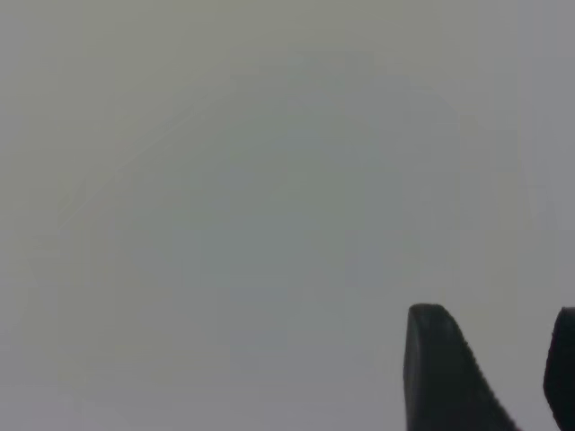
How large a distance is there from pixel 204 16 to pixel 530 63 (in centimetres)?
16.8

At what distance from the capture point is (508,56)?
0.28 meters

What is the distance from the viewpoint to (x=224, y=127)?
28.2 centimetres

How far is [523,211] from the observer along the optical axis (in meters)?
0.29

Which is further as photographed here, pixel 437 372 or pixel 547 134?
pixel 547 134

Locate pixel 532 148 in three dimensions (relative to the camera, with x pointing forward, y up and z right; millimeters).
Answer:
(287, 38, 123)

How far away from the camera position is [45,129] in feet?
0.92

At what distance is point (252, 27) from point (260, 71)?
0.074 ft

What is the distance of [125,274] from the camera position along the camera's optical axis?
0.938 ft

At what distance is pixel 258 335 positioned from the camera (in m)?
0.29

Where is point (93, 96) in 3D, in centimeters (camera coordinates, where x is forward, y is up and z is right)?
(28.1, 6.4, -10.1)

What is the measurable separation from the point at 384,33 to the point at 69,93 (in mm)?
162

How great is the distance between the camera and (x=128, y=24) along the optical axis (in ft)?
0.92

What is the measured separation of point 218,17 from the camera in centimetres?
28.1

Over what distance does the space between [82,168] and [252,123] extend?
3.53 inches

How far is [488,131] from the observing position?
0.941 ft

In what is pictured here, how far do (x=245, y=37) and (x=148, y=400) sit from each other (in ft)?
0.64

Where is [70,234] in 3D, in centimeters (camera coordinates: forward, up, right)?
(28.4, -0.7, -11.4)

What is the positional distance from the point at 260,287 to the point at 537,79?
17.9cm

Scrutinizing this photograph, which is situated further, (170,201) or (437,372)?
(170,201)
